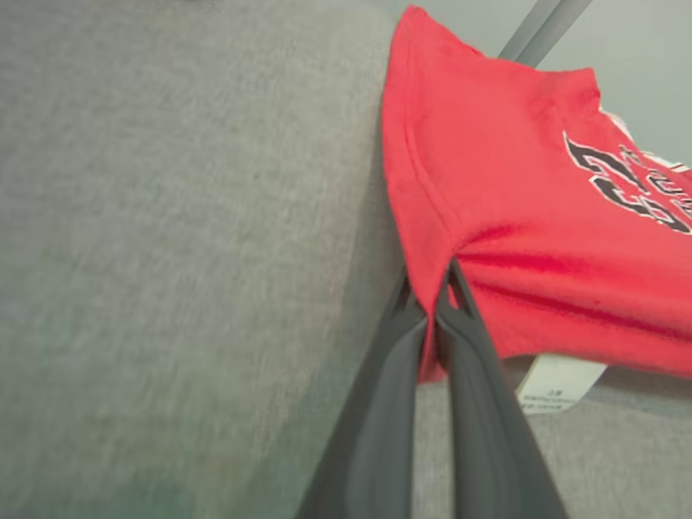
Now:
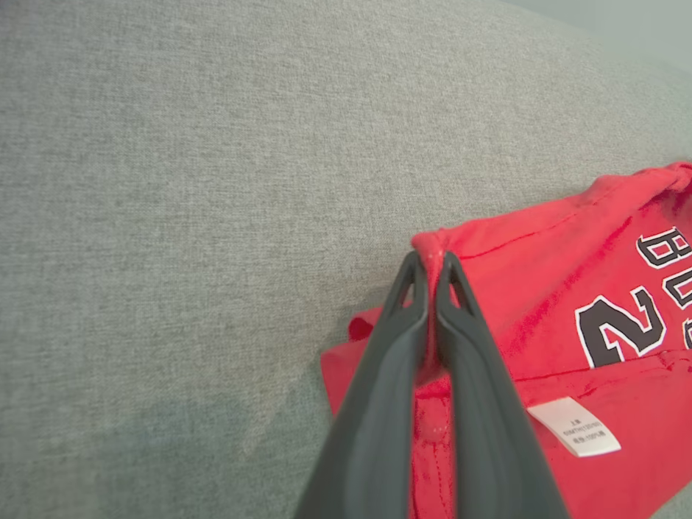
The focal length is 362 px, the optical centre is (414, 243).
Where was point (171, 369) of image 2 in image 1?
[270, 378]
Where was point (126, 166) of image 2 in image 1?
[280, 161]
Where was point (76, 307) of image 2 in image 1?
[194, 277]
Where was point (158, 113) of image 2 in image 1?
[318, 128]
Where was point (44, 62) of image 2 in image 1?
[232, 60]
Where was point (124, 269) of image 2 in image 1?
[253, 254]
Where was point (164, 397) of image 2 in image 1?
[253, 411]
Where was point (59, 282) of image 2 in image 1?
[185, 246]
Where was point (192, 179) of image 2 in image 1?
[335, 190]
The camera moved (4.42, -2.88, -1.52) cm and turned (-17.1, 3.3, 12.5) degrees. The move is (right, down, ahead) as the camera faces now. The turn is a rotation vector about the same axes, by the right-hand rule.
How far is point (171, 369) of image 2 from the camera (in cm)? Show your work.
In image 1: (270, 378)
Lens distortion: small
With the camera's turn undone = (270, 378) rotated by (17.1, -3.3, -12.5) degrees = (277, 295)
Disparity in x = 277 - 171 = 106 px
Pixels from centre = 277 - 414 = -137 px
Depth = (focal length * move right - pixels from centre * move ahead) / disparity = (362 * 4.42 - (-137) * (-1.52)) / 106 = (1600.04 - 208.24) / 106 = 1391.8 / 106 = 13.1 cm
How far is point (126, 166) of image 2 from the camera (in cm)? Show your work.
In image 1: (280, 161)
Lens distortion: too large to triangulate
Depth: about 14.2 cm
